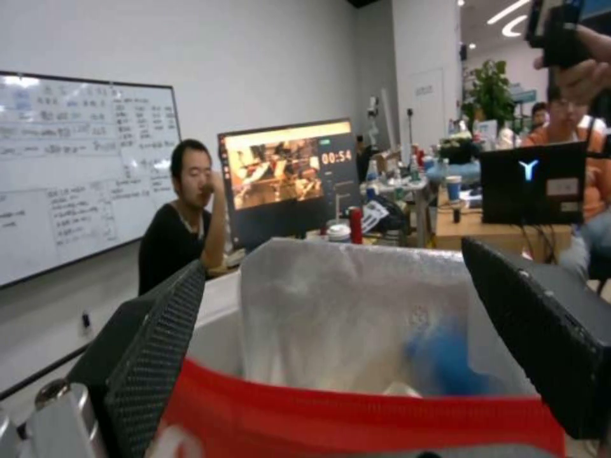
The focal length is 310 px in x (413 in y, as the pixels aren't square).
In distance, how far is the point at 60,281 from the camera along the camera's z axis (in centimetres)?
210.5

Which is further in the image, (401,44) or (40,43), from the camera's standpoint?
(401,44)

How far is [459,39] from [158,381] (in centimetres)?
610.2

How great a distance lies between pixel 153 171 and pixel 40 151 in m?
0.752

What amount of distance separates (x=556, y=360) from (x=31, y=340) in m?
2.670

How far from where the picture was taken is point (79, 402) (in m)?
0.063

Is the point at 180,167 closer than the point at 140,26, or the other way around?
the point at 180,167

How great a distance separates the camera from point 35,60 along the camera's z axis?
1960 mm

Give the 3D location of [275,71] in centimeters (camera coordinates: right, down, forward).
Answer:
(-36.4, -158.0, 402.1)

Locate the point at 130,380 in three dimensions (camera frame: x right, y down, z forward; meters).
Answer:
(-0.041, 0.026, 0.073)

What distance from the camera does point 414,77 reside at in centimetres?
544.5

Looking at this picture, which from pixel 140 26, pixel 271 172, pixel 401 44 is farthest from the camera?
pixel 401 44

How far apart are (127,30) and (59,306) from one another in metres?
1.645

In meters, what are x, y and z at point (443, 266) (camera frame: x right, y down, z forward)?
(0.145, 0.025, 0.320)

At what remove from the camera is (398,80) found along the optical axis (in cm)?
558.0

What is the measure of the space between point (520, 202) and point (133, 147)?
2505 millimetres

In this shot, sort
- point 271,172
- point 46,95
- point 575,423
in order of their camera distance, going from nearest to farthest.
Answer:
point 575,423, point 271,172, point 46,95

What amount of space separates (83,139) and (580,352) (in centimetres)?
257.7

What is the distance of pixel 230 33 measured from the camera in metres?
3.381

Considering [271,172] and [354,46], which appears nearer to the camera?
[271,172]

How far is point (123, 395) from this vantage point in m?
0.070

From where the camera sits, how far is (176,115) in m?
2.709

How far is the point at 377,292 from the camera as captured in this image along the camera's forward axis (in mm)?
375
